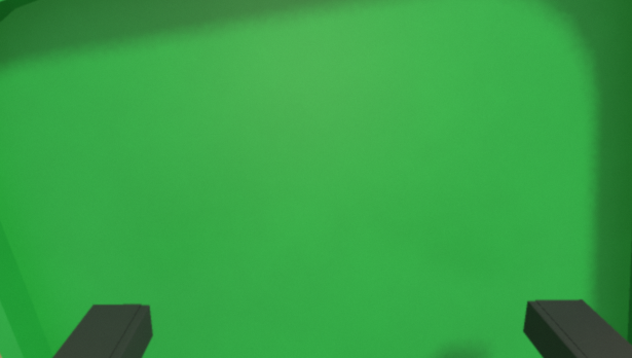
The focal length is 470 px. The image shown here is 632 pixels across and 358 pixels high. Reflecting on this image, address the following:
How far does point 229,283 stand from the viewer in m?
0.142

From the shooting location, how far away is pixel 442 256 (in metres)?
0.141

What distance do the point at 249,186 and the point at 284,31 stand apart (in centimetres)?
4.3

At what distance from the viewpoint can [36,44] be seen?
0.390 ft

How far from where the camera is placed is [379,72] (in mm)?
124

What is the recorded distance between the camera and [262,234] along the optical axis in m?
0.137

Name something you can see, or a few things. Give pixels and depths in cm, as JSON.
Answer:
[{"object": "tray", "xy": [321, 158], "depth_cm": 13.1}]

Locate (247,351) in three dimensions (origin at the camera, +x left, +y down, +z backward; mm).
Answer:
(22, 55, -150)

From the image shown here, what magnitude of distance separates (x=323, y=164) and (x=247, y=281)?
0.043 metres

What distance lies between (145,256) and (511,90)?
0.373 feet

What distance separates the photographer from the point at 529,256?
0.142 m

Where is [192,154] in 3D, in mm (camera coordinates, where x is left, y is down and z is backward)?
(34, -7, -129)

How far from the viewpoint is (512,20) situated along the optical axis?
0.397 ft

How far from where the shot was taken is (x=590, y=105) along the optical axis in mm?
129

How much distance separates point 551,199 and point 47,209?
145 millimetres
